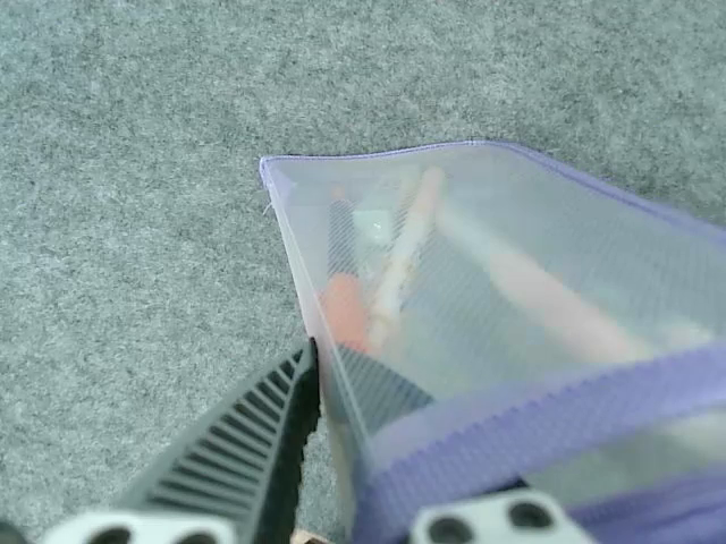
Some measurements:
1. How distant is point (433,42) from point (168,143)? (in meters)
0.150 m
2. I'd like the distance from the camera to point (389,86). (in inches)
10.7 in
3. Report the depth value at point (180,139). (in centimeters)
26.9 cm
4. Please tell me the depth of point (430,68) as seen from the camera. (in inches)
10.8 in
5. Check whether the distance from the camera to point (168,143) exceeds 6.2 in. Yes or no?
yes
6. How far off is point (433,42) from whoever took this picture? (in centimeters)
27.4 cm
